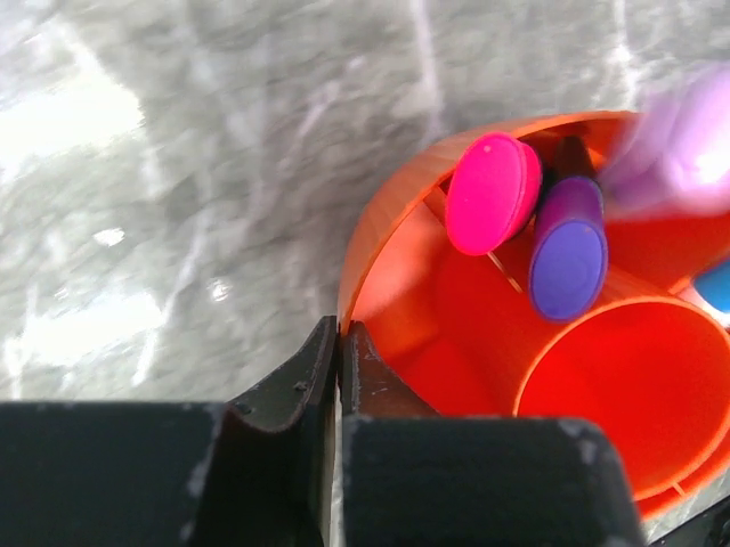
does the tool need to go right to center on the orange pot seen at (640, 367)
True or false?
True.
